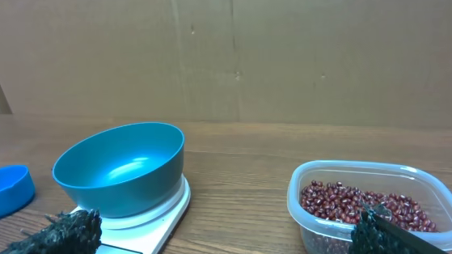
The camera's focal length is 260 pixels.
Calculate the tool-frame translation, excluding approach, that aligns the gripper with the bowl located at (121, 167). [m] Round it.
left: 0.17 / down: 0.16
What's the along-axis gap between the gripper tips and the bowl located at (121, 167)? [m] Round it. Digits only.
0.28
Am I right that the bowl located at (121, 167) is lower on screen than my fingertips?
no
